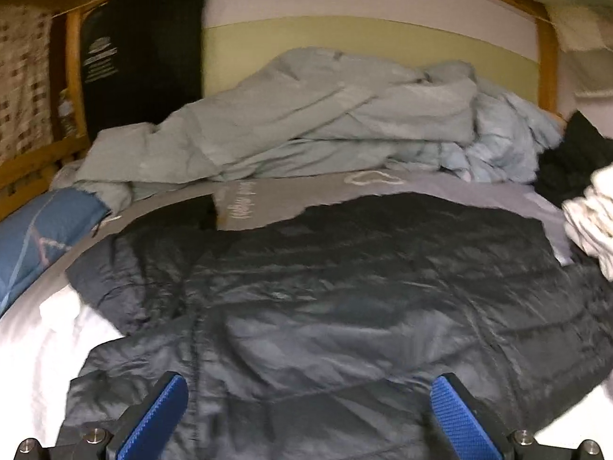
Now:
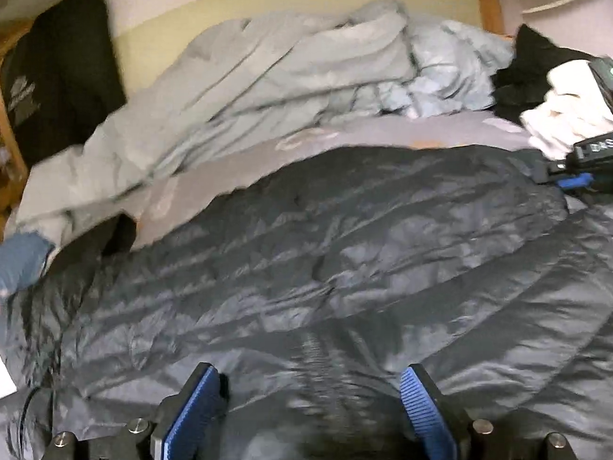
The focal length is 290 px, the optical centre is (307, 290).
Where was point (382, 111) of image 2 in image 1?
[441, 168]
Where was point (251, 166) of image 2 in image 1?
[325, 193]
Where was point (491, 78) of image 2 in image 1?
[538, 155]
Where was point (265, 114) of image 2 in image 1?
[340, 147]
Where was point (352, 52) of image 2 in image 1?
[428, 110]
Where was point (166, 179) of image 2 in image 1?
[237, 181]
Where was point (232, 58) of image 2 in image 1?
[324, 87]
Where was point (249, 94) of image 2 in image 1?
[332, 125]
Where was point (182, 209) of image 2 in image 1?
[263, 215]
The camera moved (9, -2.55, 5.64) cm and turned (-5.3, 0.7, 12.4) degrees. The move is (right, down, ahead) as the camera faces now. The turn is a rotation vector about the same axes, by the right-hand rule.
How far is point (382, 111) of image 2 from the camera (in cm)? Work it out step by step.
In image 1: (441, 168)
Lens distortion: too large to triangulate
Depth by eye: about 64.6 cm
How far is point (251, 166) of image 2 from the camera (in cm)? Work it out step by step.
In image 1: (325, 193)
Lens distortion: too large to triangulate
Depth by eye: about 51.9 cm
